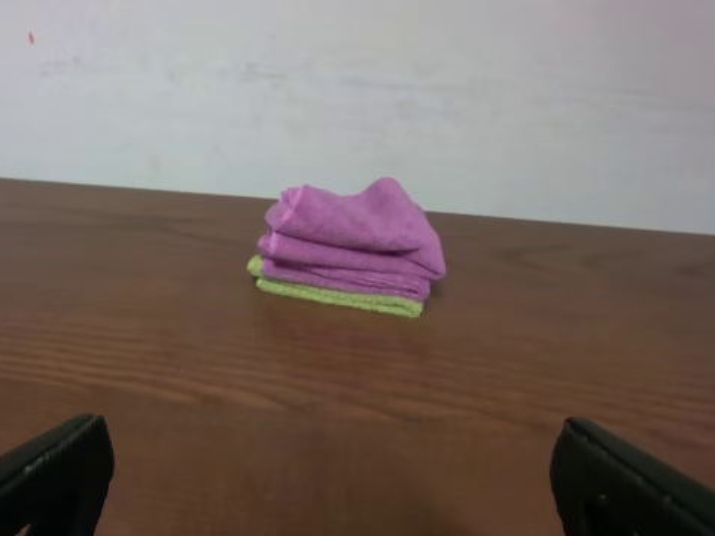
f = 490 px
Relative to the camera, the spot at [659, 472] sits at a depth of 7 centimetres.
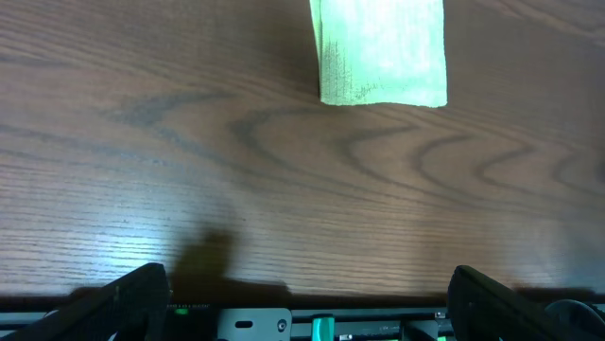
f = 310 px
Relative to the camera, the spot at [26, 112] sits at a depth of 26 centimetres.
